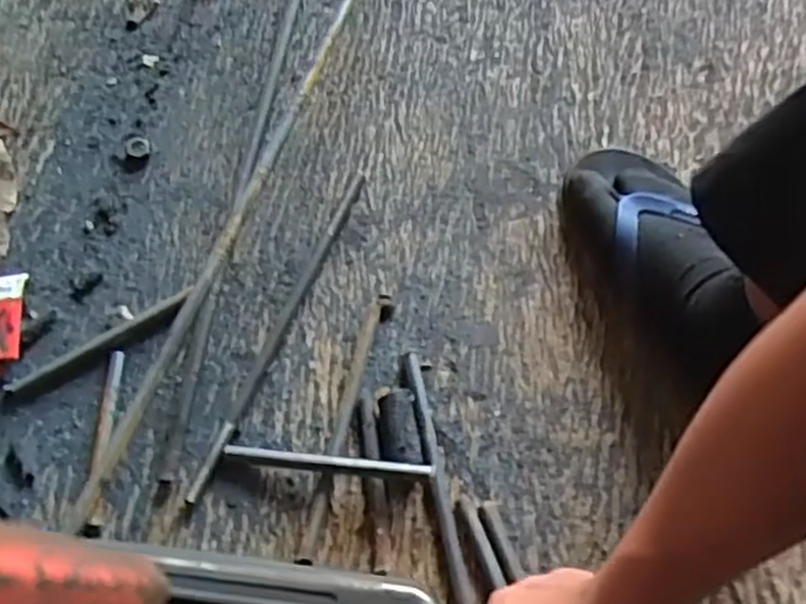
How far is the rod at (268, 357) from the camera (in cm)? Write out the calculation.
Opposite edges: (363, 172), (189, 504)
True size: about 29.3 cm
Size in the image = sqrt((363 - 189)^2 + (504 - 172)^2) = 375 px
Focal length: about 780 px
Distance from the camera = focal length * true size / size in the image = 780 * 29.3 / 375 = 60.9 cm
